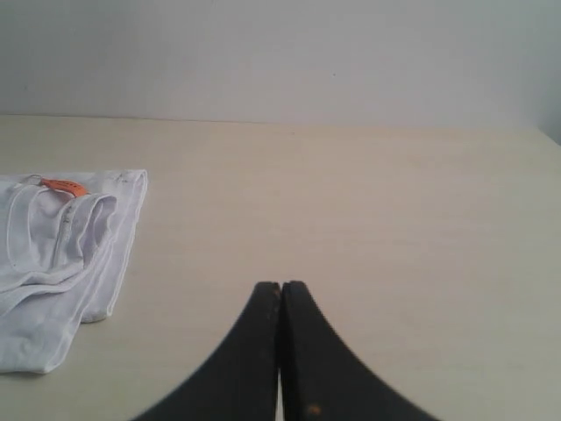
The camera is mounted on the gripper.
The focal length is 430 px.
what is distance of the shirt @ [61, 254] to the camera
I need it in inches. 15.3 inches.
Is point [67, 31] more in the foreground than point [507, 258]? Nope.
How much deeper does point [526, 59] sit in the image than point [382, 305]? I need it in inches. 10.6 inches.
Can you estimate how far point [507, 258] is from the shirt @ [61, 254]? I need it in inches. 16.4 inches.
